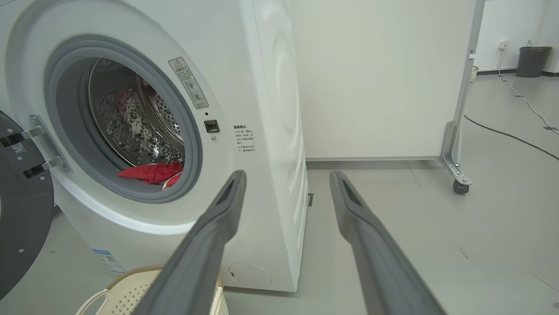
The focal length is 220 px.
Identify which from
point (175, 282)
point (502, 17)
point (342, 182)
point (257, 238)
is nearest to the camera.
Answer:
point (175, 282)

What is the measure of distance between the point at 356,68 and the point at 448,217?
0.632 metres

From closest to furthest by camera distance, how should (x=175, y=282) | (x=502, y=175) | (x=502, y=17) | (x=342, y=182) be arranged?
1. (x=175, y=282)
2. (x=342, y=182)
3. (x=502, y=175)
4. (x=502, y=17)

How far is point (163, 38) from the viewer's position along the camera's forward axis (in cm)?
30.2

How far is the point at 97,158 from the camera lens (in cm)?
49.0

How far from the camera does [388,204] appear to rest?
2.757 feet

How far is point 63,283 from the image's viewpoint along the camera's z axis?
699mm

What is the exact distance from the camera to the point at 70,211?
0.538 m

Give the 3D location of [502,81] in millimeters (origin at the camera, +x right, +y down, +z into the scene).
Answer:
(2381, -987, 2177)

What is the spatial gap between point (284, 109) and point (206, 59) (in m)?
0.199

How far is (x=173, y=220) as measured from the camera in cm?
50.7

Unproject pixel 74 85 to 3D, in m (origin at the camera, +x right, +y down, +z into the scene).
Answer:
(-0.414, -0.179, 0.416)

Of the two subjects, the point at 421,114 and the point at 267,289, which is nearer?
the point at 267,289

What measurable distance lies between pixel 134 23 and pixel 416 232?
879 millimetres

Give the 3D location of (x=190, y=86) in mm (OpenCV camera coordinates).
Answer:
(-141, -138, 336)

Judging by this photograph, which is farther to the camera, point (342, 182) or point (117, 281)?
point (117, 281)

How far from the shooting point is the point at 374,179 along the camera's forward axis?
3.290ft

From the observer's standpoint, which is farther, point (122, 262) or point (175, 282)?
point (122, 262)

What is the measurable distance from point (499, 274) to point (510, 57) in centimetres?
322.0

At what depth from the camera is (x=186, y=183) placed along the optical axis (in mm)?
436

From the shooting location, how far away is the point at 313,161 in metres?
1.072

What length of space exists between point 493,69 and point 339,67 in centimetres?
300.3

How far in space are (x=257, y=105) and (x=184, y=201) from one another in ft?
0.926
